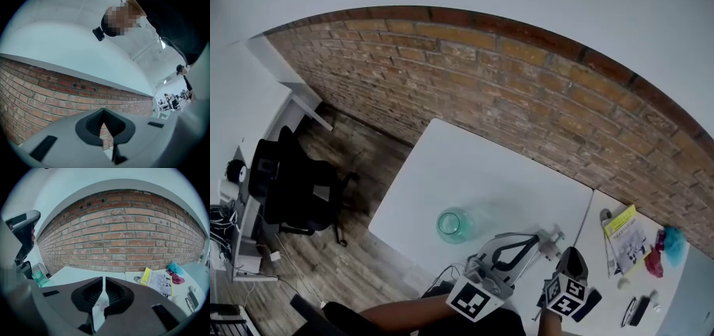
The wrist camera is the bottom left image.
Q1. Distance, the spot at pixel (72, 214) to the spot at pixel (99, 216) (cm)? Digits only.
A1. 27.4

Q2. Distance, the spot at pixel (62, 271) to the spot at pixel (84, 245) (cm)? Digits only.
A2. 45.5

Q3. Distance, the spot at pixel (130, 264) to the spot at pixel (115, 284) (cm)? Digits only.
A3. 37.6

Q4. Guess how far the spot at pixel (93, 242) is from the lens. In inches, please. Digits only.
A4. 15.7

